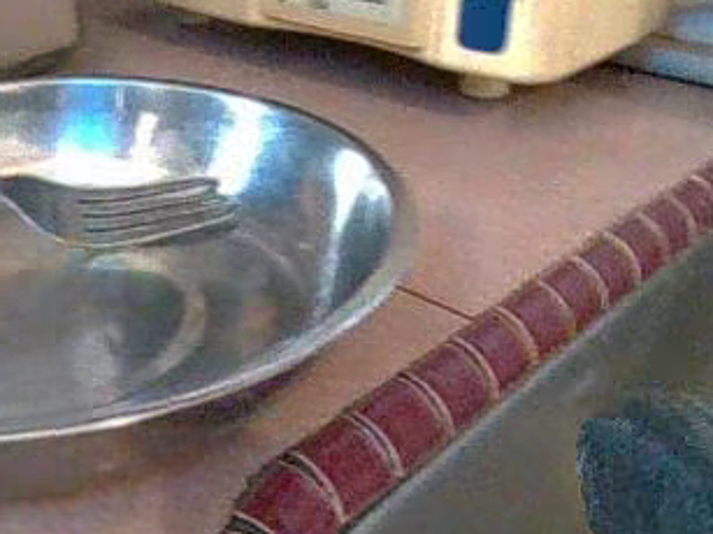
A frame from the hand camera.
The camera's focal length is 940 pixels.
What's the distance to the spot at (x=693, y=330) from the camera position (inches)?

approximately 12.6 in

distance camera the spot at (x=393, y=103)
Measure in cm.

approximately 36.9 cm

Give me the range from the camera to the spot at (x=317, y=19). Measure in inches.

approximately 14.5 in

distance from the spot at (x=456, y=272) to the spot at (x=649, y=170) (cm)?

approximately 10.1 cm

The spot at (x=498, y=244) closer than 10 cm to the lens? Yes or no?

no

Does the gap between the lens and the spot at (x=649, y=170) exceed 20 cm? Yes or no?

yes

